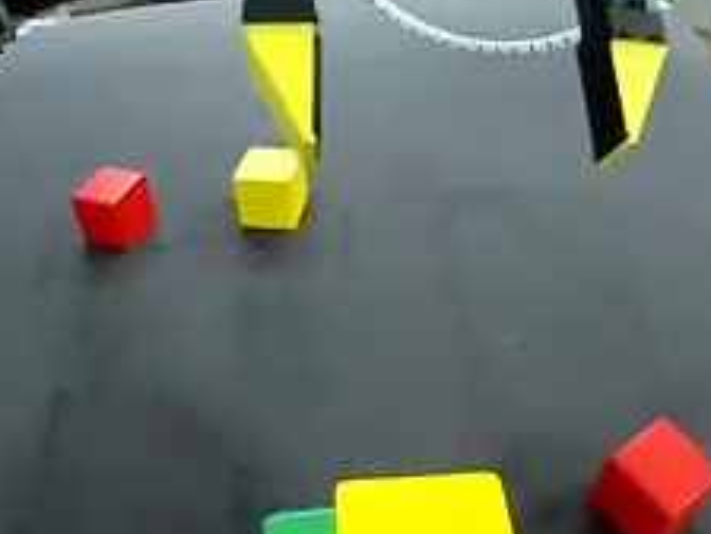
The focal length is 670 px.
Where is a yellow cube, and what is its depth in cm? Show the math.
Position in the image: (268, 185)
Edge pixels: (269, 150), (269, 230)
Size in the image = 230 - 150 = 80 px
True size ≈ 4.1 cm
Distance = focal length * true size / size in the image = 670 * 4.1 / 80 = 34.3 cm
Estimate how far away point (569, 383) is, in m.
0.274
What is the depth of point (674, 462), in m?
0.211
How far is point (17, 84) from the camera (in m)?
0.474
